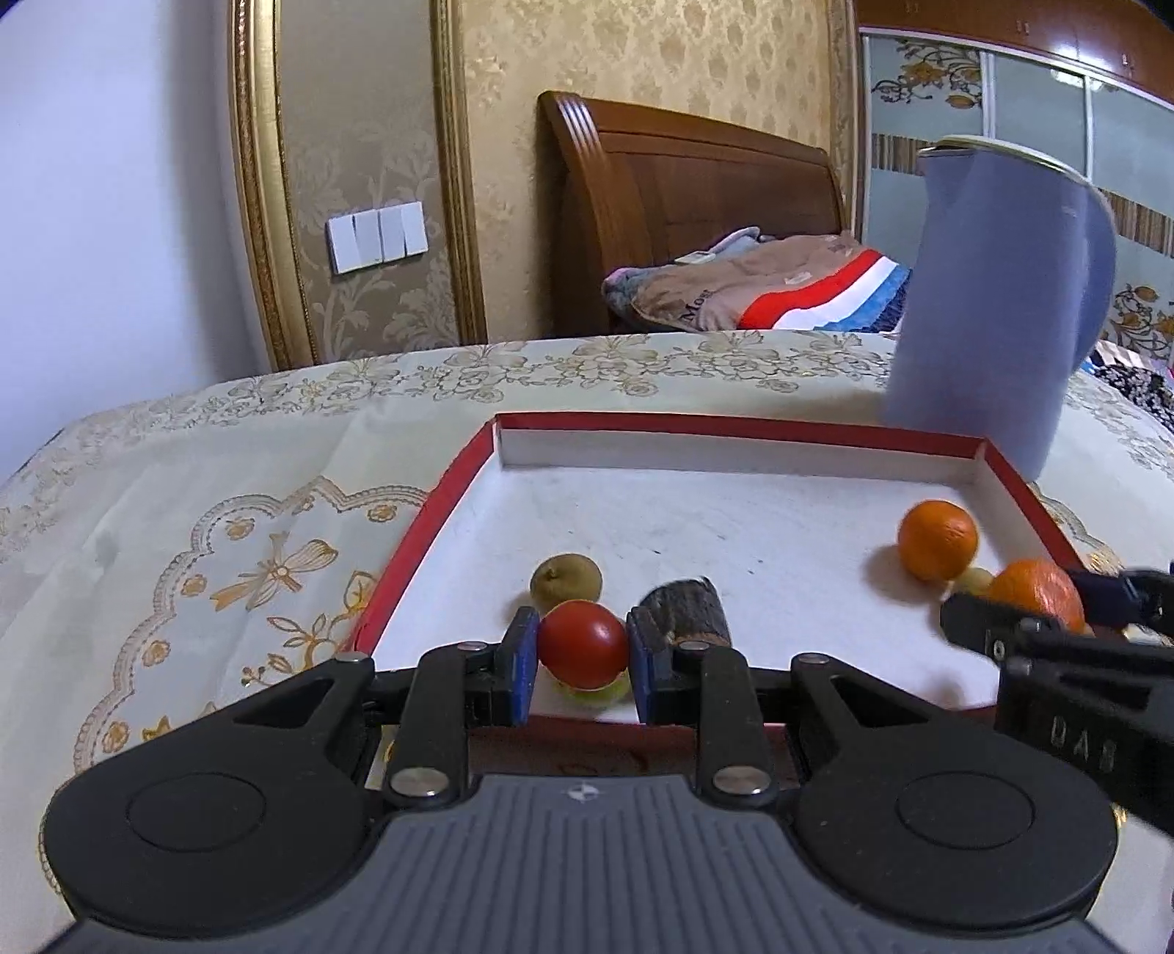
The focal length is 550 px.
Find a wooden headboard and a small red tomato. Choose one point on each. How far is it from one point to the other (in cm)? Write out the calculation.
Wooden headboard: pixel (654, 183), depth ≈ 117.1 cm
Small red tomato: pixel (580, 637), depth ≈ 13.6 cm
Gap across the image ≈ 79.0 cm
Depth gap = 117.1 − 13.6 = 103.5 cm
Distance = √(gap across the image² + depth gap²) = √(79.0² + 103.5²) = 130.2 cm
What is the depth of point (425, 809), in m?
0.06
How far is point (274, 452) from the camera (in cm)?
37.5
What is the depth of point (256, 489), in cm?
33.3
